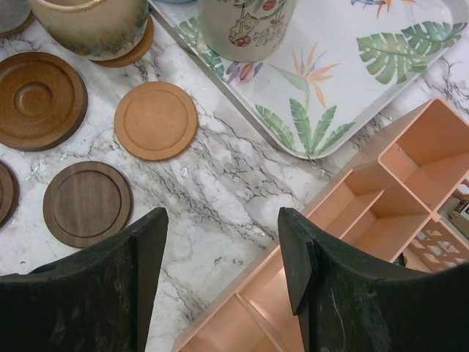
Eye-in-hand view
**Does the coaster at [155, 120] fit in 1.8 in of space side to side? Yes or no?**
No.

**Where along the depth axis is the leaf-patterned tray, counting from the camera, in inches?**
13.4 in.

